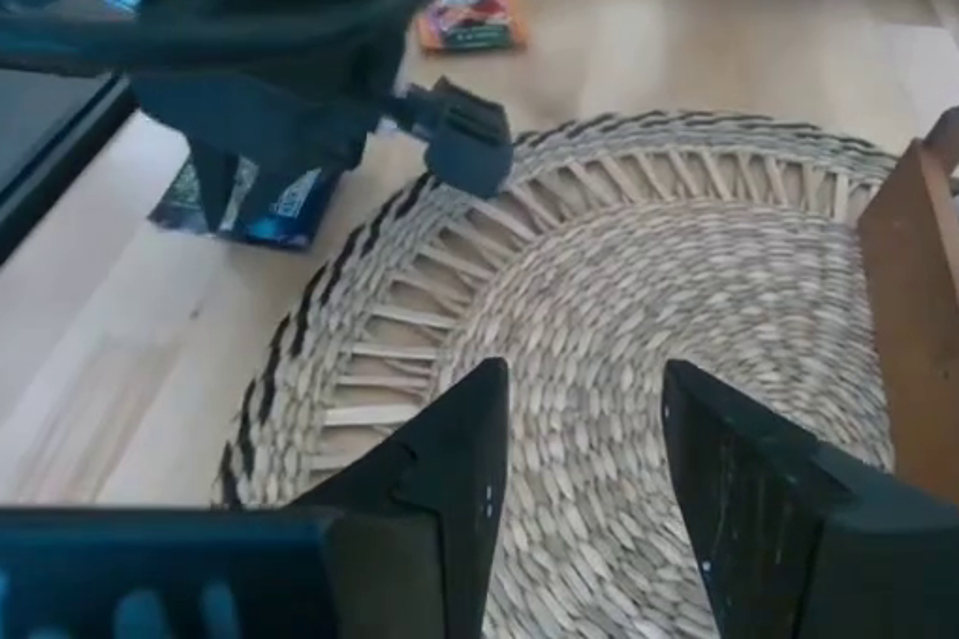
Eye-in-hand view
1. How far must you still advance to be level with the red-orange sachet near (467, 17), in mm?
approximately 316 millimetres
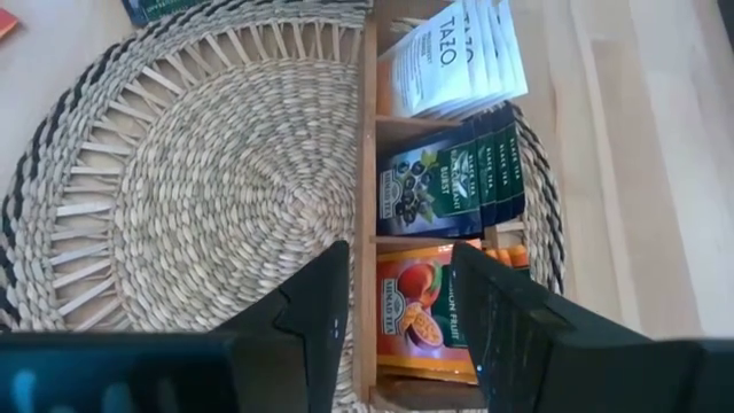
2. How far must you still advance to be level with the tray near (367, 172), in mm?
approximately 111 millimetres
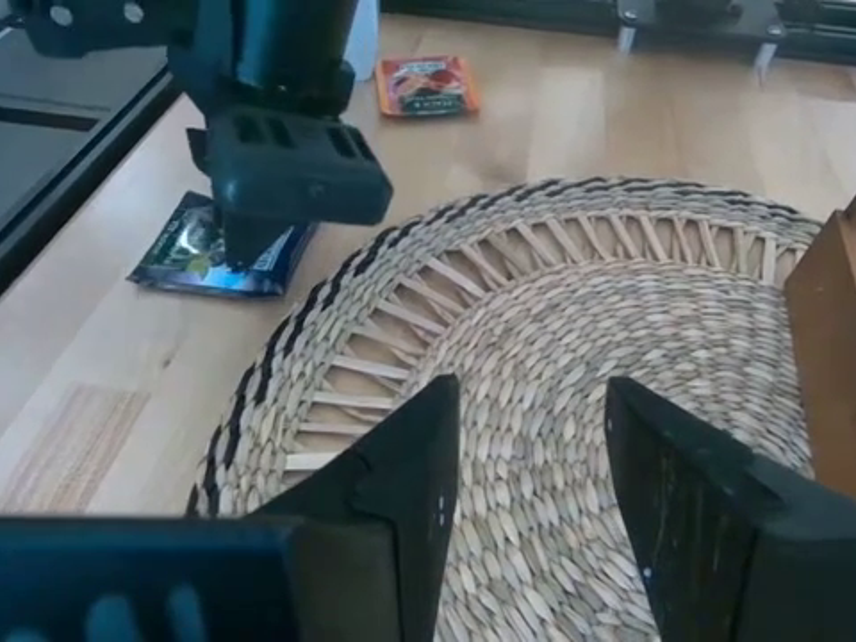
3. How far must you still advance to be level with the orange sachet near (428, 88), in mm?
approximately 319 millimetres
